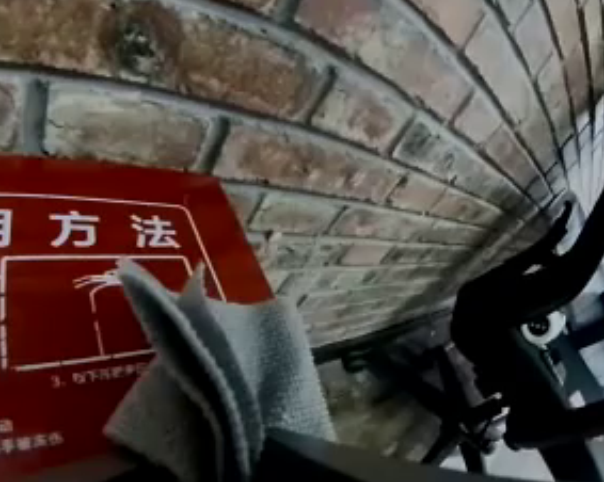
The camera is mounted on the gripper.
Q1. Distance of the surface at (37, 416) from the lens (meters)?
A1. Depth: 0.066 meters.

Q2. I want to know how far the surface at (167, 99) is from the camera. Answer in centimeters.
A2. About 17.7 centimeters.

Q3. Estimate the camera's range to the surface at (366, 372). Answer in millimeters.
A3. Roughly 946 millimeters from the viewpoint.

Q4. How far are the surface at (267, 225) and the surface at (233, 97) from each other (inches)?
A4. It comes to 5.7 inches.

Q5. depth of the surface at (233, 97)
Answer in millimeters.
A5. 202 millimeters or so.

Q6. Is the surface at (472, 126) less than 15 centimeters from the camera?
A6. No

